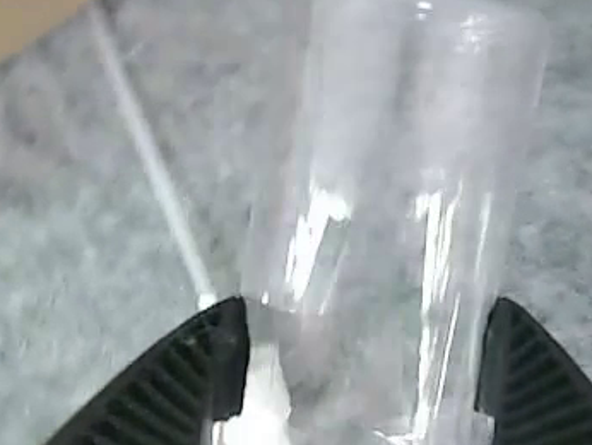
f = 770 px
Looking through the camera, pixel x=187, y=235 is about 0.198 m away.
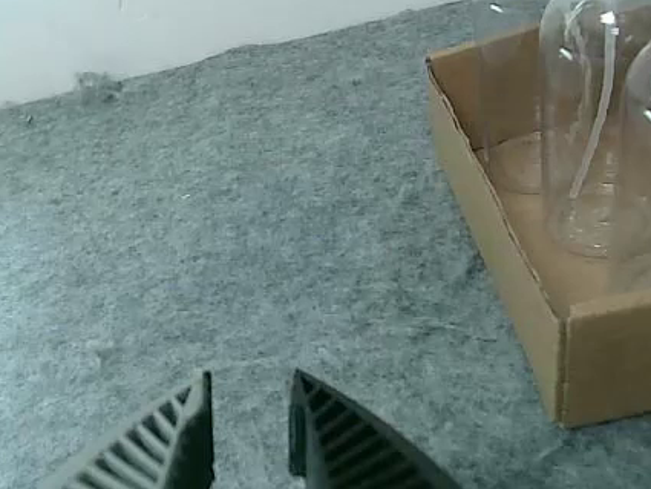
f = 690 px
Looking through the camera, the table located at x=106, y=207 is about 0.431 m away.
